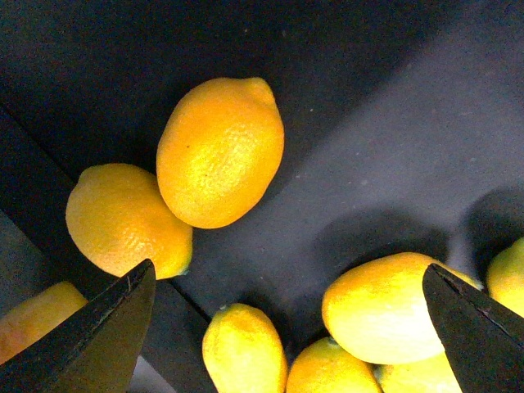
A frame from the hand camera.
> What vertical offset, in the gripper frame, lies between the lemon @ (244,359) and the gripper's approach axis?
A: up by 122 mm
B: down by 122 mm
B: down by 122 mm
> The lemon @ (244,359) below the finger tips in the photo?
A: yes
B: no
A: yes
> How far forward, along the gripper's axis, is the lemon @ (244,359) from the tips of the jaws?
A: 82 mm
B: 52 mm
B: 52 mm
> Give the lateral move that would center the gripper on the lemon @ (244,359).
Left by 19 mm.
